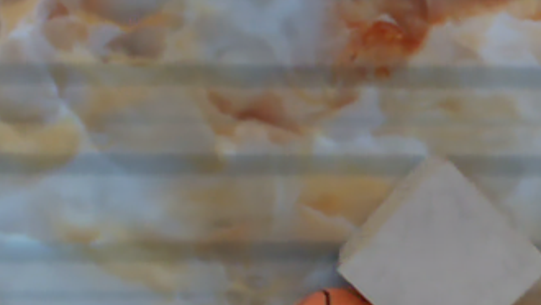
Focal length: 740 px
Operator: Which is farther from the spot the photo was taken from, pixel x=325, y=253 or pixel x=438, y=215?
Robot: pixel x=325, y=253
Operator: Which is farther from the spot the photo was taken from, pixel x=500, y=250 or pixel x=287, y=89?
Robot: pixel x=287, y=89
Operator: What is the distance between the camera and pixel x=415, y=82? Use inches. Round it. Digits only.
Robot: 13
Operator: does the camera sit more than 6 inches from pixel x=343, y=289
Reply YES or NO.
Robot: YES.
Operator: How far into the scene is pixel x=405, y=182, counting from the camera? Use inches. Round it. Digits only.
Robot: 12
